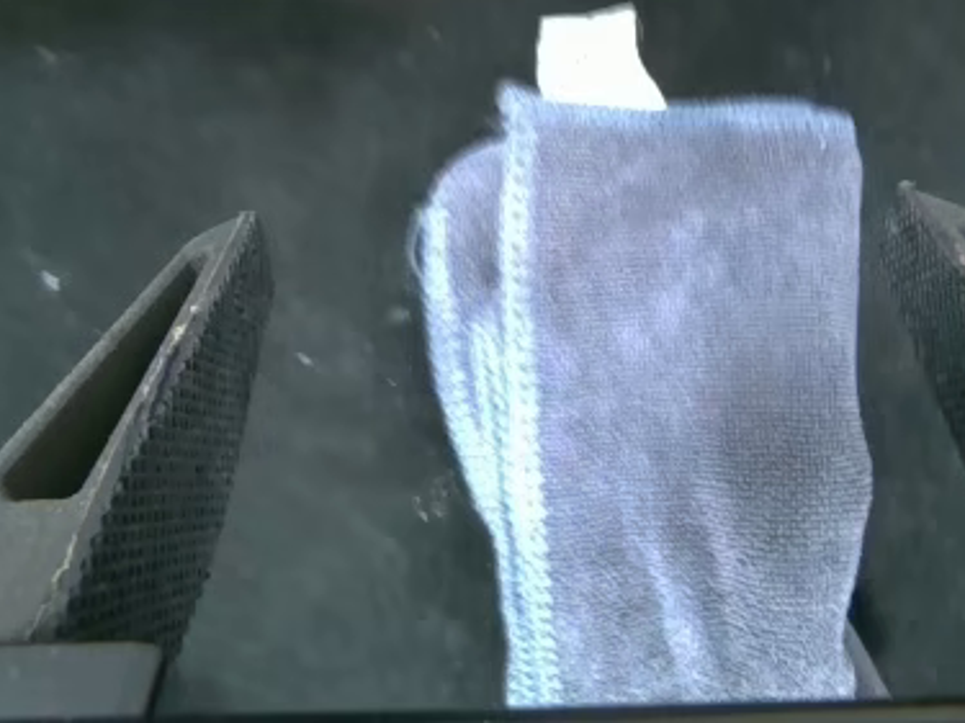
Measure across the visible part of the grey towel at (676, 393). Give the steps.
Physical size ≈ 8.7 cm
Edge pixels: (441, 399), (855, 389)
Apparent size = sqrt((855 - 441)^2 + (399 - 389)^2) = 414 px
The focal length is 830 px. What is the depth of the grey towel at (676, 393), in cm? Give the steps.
Distance from the camera = focal length * physical size / apparent size = 830 * 8.7 / 414 = 17.4 cm
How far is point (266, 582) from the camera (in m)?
0.190
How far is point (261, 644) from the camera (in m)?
0.190
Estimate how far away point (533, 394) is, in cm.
16.5
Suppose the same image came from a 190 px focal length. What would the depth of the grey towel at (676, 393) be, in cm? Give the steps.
Distance from the camera = focal length * physical size / apparent size = 190 * 8.7 / 414 = 4.0 cm
